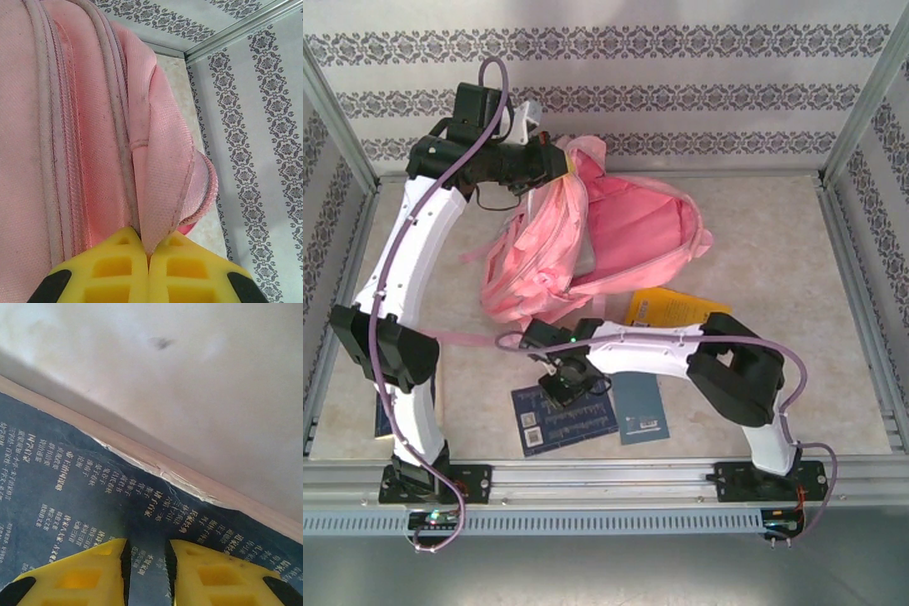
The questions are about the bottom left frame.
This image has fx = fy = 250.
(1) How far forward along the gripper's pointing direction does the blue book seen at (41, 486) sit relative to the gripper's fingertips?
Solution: About 0.011 metres.
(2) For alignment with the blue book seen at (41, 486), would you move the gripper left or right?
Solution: Left.
